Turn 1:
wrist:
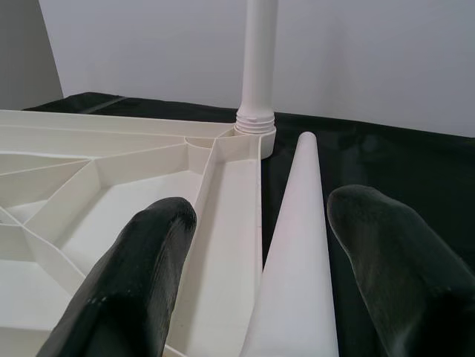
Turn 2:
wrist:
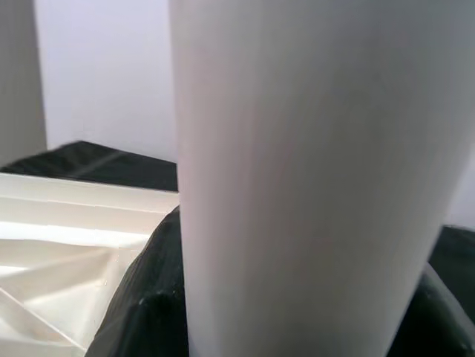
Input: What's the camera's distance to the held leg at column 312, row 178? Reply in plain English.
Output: Roughly 0.046 m from the viewpoint.
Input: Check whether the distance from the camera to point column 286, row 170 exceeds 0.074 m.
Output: no
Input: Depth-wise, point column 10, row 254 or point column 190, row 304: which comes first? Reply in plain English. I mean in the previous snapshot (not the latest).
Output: Point column 190, row 304 is closer.
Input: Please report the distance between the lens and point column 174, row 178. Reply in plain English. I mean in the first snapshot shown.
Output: It's roughly 0.320 m from the lens.
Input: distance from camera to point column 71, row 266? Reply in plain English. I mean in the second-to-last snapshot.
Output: It's 0.176 m away.
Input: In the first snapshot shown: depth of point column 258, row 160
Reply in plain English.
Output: 0.323 m from the camera.
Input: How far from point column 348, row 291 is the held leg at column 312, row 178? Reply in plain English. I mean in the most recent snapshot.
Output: I get 0.024 m.
